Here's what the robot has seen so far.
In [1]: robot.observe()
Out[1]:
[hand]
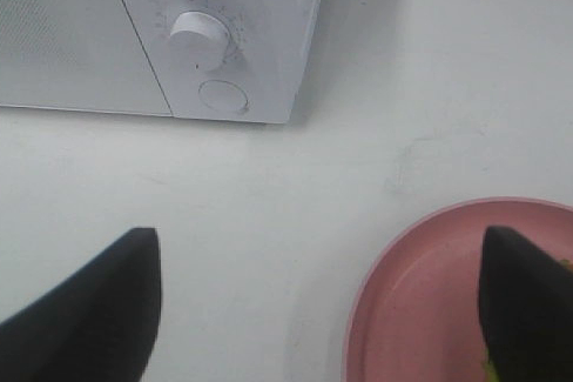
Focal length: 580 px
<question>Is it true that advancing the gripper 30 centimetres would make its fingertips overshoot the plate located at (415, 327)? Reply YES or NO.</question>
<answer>YES</answer>
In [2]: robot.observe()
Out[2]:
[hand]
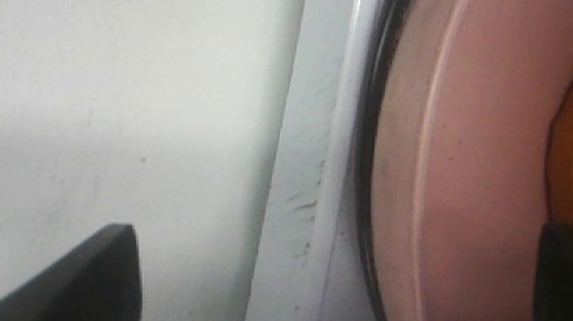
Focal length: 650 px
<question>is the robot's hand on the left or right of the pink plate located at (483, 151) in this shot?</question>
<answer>left</answer>
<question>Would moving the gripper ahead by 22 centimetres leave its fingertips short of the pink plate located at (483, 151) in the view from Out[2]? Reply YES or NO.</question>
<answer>NO</answer>
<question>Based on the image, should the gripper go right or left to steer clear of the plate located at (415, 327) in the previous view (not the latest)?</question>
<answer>left</answer>
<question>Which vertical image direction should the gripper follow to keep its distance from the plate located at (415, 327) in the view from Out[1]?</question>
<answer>up</answer>
